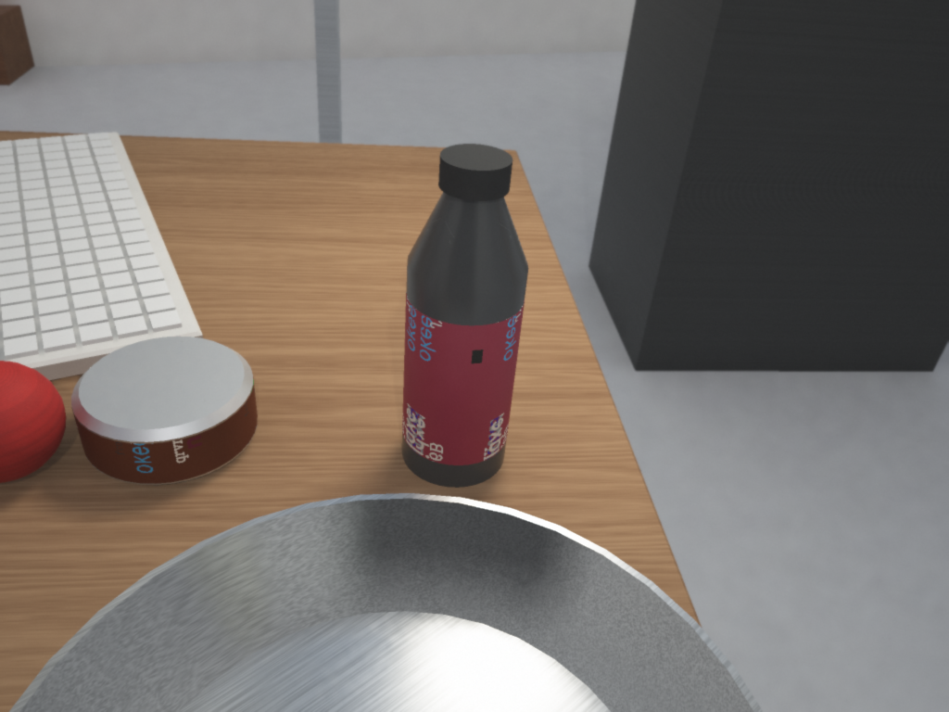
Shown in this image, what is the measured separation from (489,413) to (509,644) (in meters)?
0.10

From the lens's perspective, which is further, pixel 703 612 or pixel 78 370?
pixel 703 612

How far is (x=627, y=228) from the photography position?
5.375ft

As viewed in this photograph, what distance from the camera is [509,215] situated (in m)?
0.33

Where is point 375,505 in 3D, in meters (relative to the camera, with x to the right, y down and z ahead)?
(-0.040, 0.061, 0.318)

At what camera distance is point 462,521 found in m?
0.32

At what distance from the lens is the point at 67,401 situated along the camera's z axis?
0.42 m

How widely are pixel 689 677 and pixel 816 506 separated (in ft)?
3.79

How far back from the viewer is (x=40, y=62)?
2940 millimetres

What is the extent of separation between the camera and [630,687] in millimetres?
290

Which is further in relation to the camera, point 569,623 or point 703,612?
point 703,612

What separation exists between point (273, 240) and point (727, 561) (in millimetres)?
901

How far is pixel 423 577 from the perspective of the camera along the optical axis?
323 mm

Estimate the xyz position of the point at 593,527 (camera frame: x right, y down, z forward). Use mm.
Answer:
(57, 82, 375)

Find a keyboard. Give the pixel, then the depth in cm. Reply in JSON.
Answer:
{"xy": [80, 257], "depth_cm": 51.6}

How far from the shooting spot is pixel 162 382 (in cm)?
38.6

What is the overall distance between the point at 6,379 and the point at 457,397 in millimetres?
201

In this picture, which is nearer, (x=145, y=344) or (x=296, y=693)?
(x=296, y=693)
